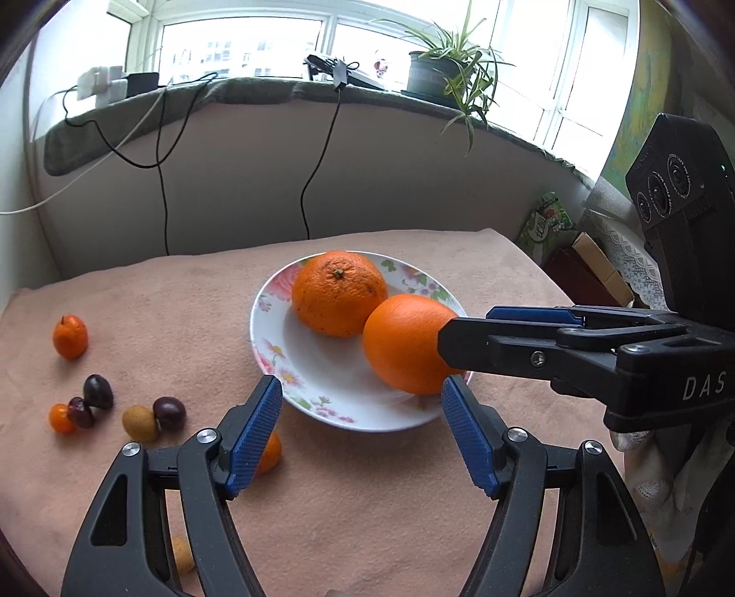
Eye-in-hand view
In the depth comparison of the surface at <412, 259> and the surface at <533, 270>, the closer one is the surface at <412, 259>.
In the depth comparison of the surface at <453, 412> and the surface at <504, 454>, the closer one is the surface at <504, 454>.
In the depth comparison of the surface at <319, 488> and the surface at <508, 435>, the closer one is the surface at <508, 435>.
